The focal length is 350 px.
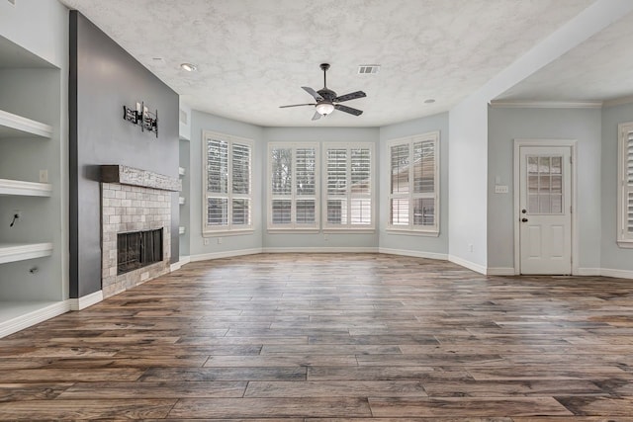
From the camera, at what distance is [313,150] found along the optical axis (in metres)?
8.24

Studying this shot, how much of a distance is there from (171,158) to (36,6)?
278cm

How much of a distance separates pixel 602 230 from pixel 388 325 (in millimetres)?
4660

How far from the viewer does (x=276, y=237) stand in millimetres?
8258

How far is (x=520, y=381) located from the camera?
2021 mm

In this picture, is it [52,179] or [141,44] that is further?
[141,44]

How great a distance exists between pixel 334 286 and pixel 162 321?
2.18m

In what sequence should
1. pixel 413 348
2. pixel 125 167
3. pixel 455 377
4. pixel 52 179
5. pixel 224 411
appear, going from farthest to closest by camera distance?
pixel 125 167 → pixel 52 179 → pixel 413 348 → pixel 455 377 → pixel 224 411

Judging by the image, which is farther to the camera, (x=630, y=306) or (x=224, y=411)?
(x=630, y=306)

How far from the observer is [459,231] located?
6.52 metres

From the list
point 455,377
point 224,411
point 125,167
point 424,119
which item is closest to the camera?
point 224,411

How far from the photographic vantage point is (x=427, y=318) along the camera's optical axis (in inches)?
126

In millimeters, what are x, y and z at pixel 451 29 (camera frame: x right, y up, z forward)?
(1459, 1966, 3736)

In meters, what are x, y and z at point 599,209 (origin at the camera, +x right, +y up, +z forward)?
(4.47, 0.03, 5.46)

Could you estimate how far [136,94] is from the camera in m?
4.70

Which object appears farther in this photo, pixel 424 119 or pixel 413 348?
pixel 424 119

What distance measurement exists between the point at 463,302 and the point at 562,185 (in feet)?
10.5

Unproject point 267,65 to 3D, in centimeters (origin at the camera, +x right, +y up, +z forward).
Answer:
(-67, 199, 473)

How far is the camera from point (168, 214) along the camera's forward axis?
5.61 metres

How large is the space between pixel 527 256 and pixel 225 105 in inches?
230

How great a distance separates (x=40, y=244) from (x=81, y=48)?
2.04m

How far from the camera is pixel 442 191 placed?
23.2 feet

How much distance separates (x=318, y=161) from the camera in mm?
8250
